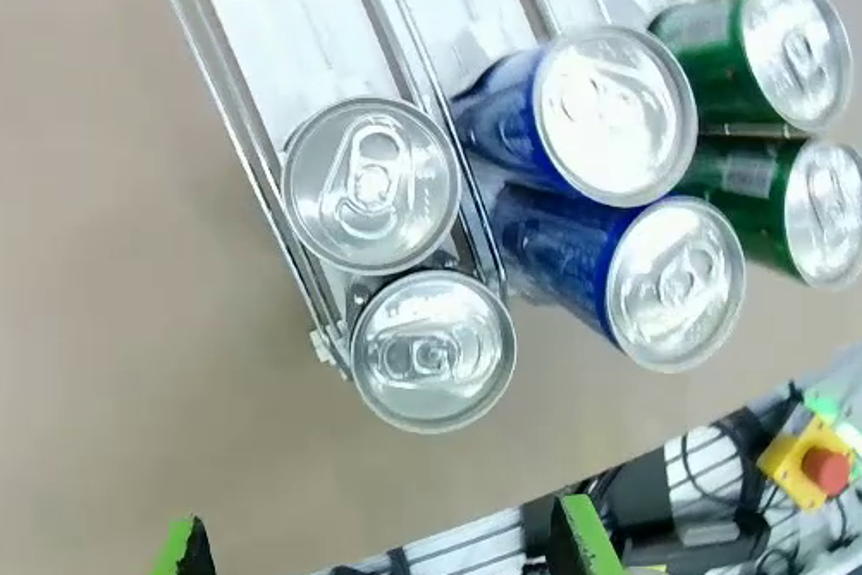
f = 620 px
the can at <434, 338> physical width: 5 cm.
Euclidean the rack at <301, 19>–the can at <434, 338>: 18 cm.
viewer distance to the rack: 26 cm.
